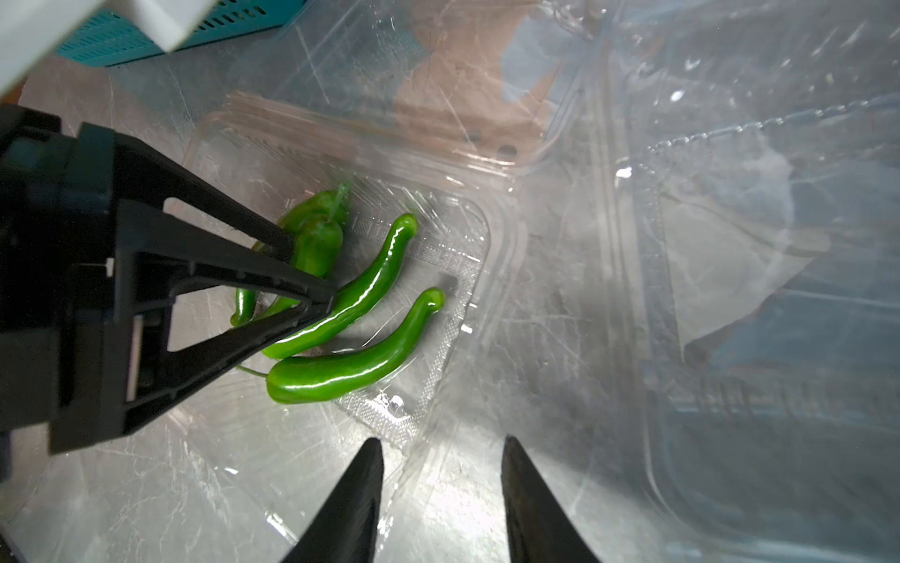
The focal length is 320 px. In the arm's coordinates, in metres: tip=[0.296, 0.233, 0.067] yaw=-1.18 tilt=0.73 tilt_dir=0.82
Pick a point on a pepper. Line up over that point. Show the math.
Pepper: pixel (301, 380)
Where the gripper would land: (485, 414)
Gap right in the picture ≈ -0.089 m
Gap up in the picture ≈ 0.013 m
Picture right, in the arm's axes = (cos(yaw), sin(yaw)) = (cos(-1.18), sin(-1.18)) = (0.381, -0.925)
Picture up, in the arm's axes = (-sin(yaw), cos(yaw)) = (0.925, 0.381)
Move = gap right × picture right + gap up × picture up = -0.089 × (0.381, -0.925) + 0.013 × (0.925, 0.381) = (-0.022, 0.087) m
New position = tip + move = (0.296, 0.233) + (-0.022, 0.087) = (0.274, 0.320) m
Distance to move = √((-0.022)² + 0.087²) = 0.090 m
Lined up to begin with (within 0.02 m)? 0.090 ≥ 0.02, so no
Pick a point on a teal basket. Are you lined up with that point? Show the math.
Teal basket: pixel (108, 41)
Where the gripper would land: (485, 414)
Gap right in the picture ≈ -0.313 m
Gap up in the picture ≈ 0.262 m
Picture right, in the arm's axes = (cos(yaw), sin(yaw)) = (cos(-1.18), sin(-1.18)) = (0.381, -0.925)
Picture up, in the arm's axes = (-sin(yaw), cos(yaw)) = (0.925, 0.381)
Move = gap right × picture right + gap up × picture up = -0.313 × (0.381, -0.925) + 0.262 × (0.925, 0.381) = (0.123, 0.389) m
New position = tip + move = (0.296, 0.233) + (0.123, 0.389) = (0.419, 0.622) m
Distance to move = √(0.123² + 0.389²) = 0.408 m
Lined up (within 0.02 m)? 0.408 ≥ 0.02, so no
